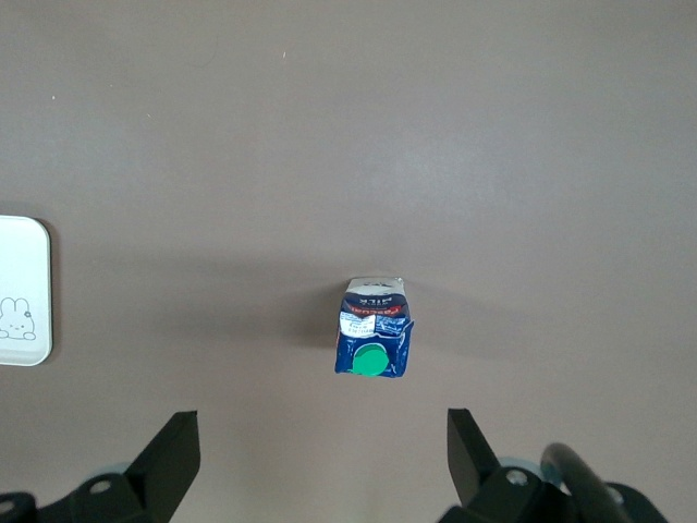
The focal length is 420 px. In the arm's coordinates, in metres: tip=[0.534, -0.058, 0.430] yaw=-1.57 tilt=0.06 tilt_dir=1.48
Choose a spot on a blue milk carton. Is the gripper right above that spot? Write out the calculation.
Blue milk carton: pixel (376, 324)
Where the gripper would land: (358, 271)
Offset right in the image ≈ 0.023 m
Offset up in the image ≈ -0.024 m
Image right, in the arm's axes = (cos(yaw), sin(yaw)) = (cos(-1.57), sin(-1.57)) = (0.001, -1.000)
Image up, in the arm's axes = (-sin(yaw), cos(yaw)) = (1.000, 0.001)
Move = offset right × image right + offset up × image up = 0.023 × (0.001, -1.000) + (-0.024) × (1.000, 0.001) = (-0.024, -0.023) m
Target = tip + move = (0.534, -0.058) + (-0.024, -0.023) = (0.510, -0.081) m
Distance to move = √((-0.024)² + (-0.023)²) = 0.033 m
Lined up (within 0.02 m)? 0.033 ≥ 0.02, so no
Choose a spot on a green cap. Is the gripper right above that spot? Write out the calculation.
Green cap: pixel (371, 360)
Where the gripper would land: (358, 271)
Offset right in the image ≈ 0.018 m
Offset up in the image ≈ -0.059 m
Image right, in the arm's axes = (cos(yaw), sin(yaw)) = (cos(-1.57), sin(-1.57)) = (0.001, -1.000)
Image up, in the arm's axes = (-sin(yaw), cos(yaw)) = (1.000, 0.001)
Move = offset right × image right + offset up × image up = 0.018 × (0.001, -1.000) + (-0.059) × (1.000, 0.001) = (-0.059, -0.018) m
Target = tip + move = (0.534, -0.058) + (-0.059, -0.018) = (0.475, -0.076) m
Distance to move = √((-0.059)² + (-0.018)²) = 0.062 m
Lined up (within 0.02 m)? 0.062 ≥ 0.02, so no
